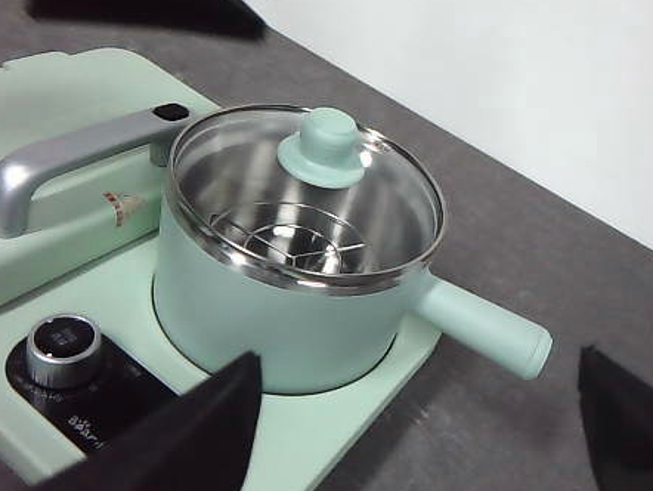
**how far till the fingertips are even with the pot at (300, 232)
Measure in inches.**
11.3

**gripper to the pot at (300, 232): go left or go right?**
left

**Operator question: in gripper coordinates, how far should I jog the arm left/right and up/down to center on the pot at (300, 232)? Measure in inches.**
left by 3.0 / down by 3.7

